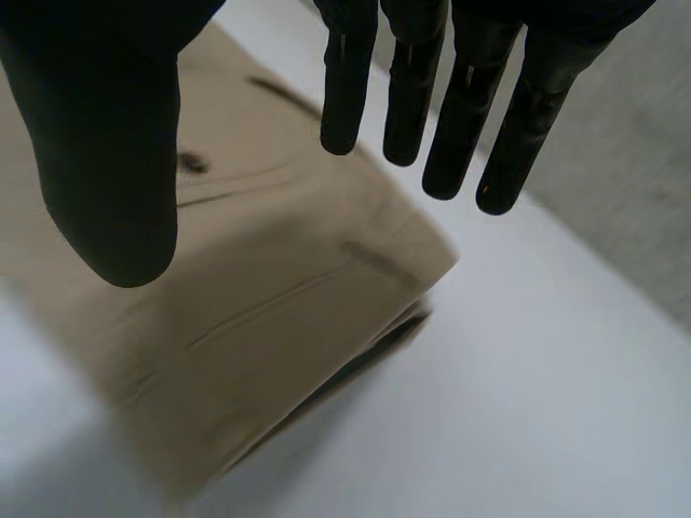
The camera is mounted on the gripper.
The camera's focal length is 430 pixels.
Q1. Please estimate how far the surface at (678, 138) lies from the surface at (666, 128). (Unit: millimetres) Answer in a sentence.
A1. A string stretched from the surface at (678, 138) to the surface at (666, 128) would measure 18 millimeters.

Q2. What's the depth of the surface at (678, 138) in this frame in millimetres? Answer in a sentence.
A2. Along the camera's viewing axis, the surface at (678, 138) is 506 millimeters out.

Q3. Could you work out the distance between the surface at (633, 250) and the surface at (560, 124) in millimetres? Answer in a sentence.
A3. The surface at (560, 124) lies at a distance from the surface at (633, 250) of about 196 millimeters.

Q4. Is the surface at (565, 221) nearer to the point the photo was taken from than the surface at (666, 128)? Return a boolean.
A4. false

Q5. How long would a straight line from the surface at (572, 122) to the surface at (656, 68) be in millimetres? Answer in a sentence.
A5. The Euclidean distance from the surface at (572, 122) to the surface at (656, 68) measures 101 millimeters.

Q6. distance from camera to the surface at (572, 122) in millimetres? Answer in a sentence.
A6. The camera sees the surface at (572, 122) at a depth of 560 millimeters.

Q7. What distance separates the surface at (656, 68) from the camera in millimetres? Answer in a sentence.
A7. The surface at (656, 68) is at a depth of 496 millimeters.

